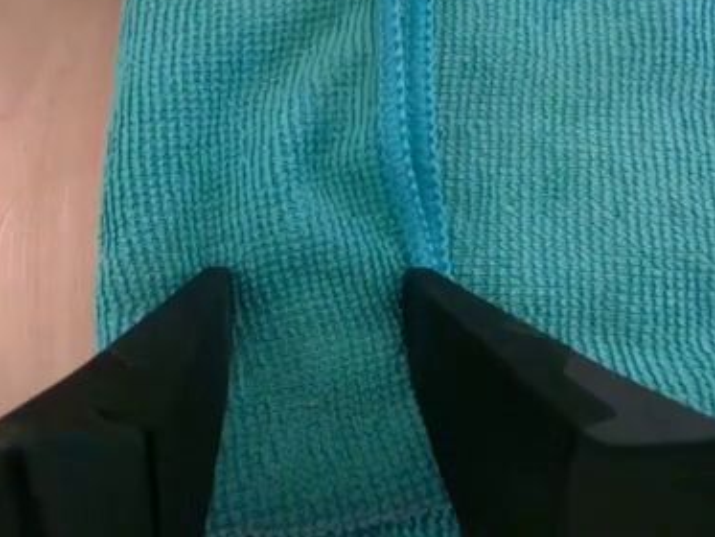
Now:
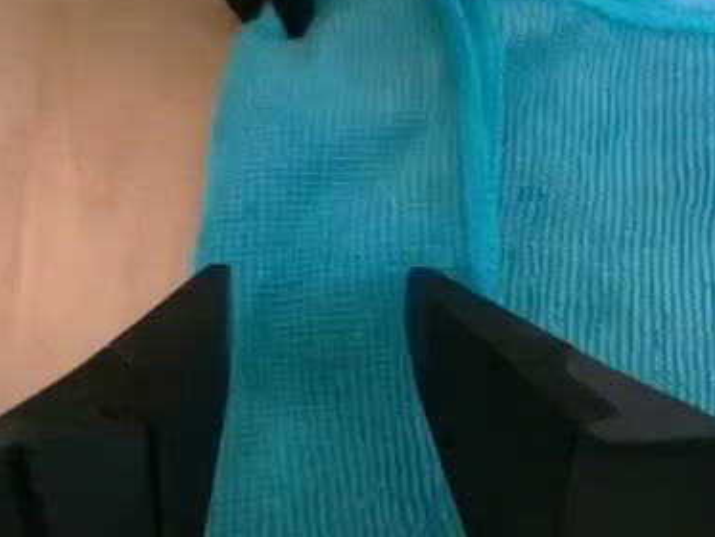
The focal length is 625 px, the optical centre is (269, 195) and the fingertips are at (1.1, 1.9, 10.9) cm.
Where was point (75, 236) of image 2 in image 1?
out of view
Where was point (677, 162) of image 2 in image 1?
[631, 23]
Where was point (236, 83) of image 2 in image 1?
out of view
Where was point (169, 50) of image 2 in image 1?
out of view
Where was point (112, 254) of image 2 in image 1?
[15, 166]
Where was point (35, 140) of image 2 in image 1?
out of view
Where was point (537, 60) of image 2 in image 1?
out of view
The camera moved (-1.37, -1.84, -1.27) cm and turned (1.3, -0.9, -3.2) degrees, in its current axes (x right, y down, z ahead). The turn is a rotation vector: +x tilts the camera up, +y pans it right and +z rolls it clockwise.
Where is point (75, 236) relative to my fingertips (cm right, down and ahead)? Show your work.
In image 1: out of view, so can't triangulate
Estimated depth ~ 13.8 cm
Right of the camera = (x - centre x) * depth / focal length = (75 - 269) * 13.8 / 625 = -4.3 cm
Down from the camera = (y - centre y) * depth / focal length = (236 - 195) * 13.8 / 625 = 0.9 cm
From the fingertips = (right, down, depth) - fingertips = (-4.3, 0.9, 13.8) - (1.1, 1.9, 10.9) = (-5.4, -1.0, 2.9) cm
Would closing now pinch that exact spot? no
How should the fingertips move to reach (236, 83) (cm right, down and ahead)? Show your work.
In image 1: out of view, so can't triangulate
Estimated depth ~ 14.9 cm
Right of the camera = (x - centre x) * depth / focal length = (236 - 269) * 14.9 / 625 = -0.8 cm
Down from the camera = (y - centre y) * depth / focal length = (83 - 195) * 14.9 / 625 = -2.7 cm
From the fingertips = (right, down, depth) - fingertips = (-0.8, -2.7, 14.9) - (1.1, 1.9, 10.9) = (-1.9, -4.6, 4.0) cm
Would closing now pinch that exact spot? no
